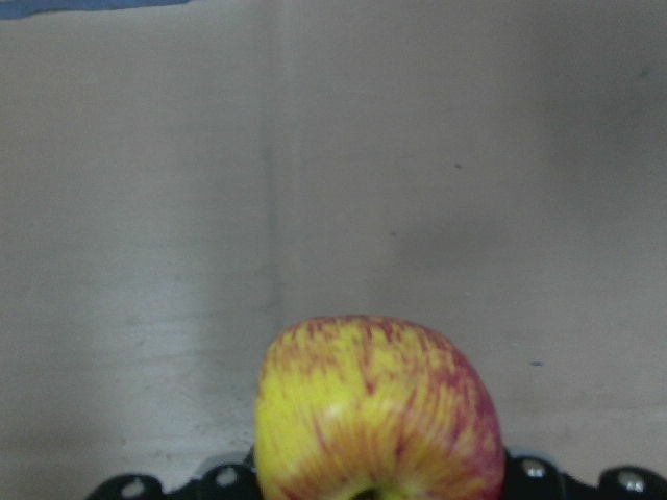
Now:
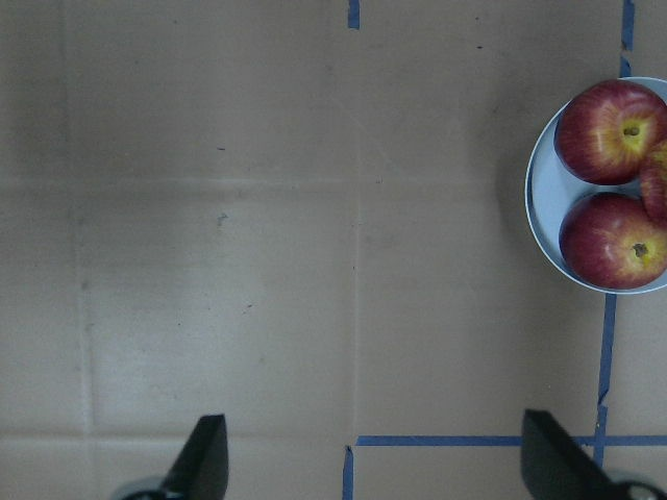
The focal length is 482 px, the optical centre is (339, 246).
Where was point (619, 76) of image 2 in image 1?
out of view
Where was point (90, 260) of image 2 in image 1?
out of view
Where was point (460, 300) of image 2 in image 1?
out of view
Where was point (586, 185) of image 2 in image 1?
out of view
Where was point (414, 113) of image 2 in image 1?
out of view
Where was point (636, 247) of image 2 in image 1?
out of view
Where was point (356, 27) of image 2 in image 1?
out of view
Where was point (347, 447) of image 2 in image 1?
out of view
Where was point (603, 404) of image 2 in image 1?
out of view
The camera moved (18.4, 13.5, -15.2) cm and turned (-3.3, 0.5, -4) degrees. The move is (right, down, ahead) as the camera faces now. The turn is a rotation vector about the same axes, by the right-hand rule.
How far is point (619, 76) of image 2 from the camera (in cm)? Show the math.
Match in image 1: out of view, so can't triangulate
Depth ~ 41.4 cm
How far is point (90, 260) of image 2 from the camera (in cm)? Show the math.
Match in image 1: out of view, so can't triangulate
Depth ~ 43.0 cm
